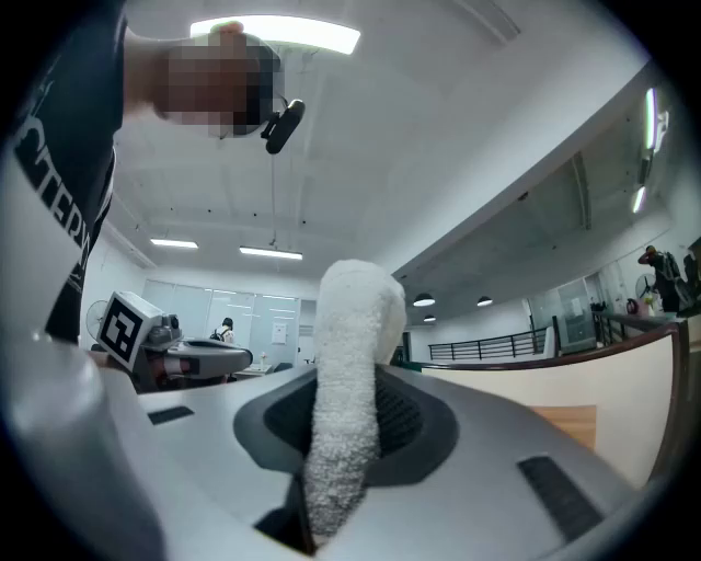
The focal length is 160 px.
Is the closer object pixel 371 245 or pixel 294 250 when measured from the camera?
pixel 371 245

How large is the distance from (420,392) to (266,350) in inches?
153.03

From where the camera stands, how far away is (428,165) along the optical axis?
153.9 centimetres

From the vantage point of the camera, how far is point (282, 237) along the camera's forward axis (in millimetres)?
3568

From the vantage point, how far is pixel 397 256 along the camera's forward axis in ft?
6.735

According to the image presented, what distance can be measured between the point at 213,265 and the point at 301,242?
7.281 ft

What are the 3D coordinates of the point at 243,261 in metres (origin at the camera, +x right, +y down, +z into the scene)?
(-2.569, -0.422, 3.523)

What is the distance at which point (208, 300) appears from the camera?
300.1cm

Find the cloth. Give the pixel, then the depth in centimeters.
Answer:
(348, 373), 8.6 centimeters

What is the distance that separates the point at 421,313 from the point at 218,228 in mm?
7890

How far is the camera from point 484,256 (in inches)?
136.92

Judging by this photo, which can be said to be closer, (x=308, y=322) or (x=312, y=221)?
(x=312, y=221)

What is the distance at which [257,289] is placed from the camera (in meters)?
3.458

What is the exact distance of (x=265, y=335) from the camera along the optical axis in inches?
128.00

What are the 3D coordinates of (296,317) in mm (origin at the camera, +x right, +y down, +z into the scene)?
(-1267, 873, 3627)

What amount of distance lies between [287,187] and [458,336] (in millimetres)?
7499

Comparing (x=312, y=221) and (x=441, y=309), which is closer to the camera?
(x=312, y=221)

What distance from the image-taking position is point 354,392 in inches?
3.25
